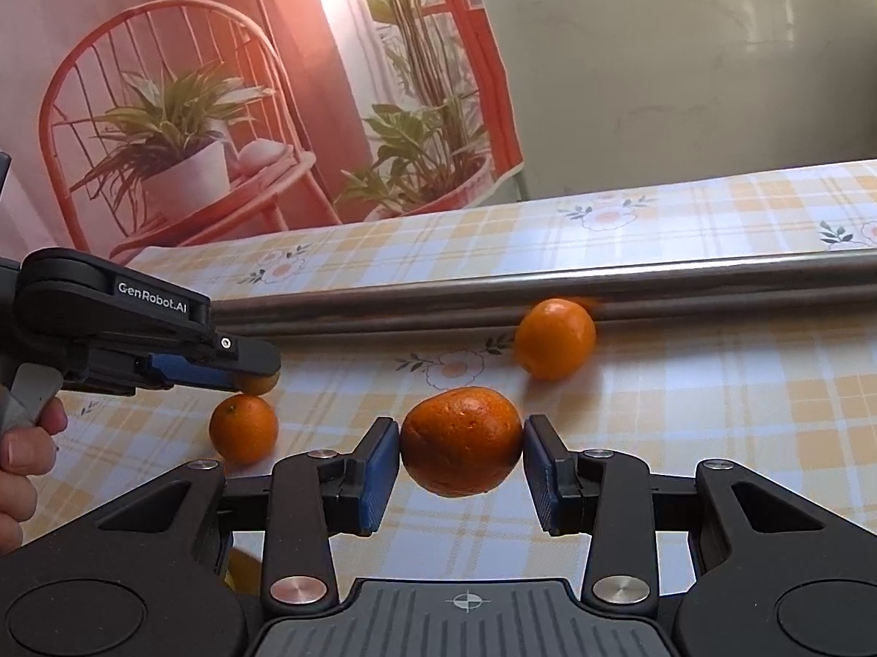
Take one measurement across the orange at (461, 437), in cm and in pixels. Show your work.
Real size ≈ 2.8 cm
Endpoints: (453, 389), (471, 495)
Apparent size = √((471 - 453)² + (495 - 389)²) = 108 px
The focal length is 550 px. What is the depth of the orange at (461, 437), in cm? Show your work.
Depth = focal length × real size / apparent size = 550 × 2.8 / 108 = 14.3 cm
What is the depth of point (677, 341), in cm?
25.3
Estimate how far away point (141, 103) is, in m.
0.662
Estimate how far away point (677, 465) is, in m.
0.199
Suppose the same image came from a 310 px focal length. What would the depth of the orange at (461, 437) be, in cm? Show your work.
Depth = focal length × real size / apparent size = 310 × 2.8 / 108 = 8.0 cm
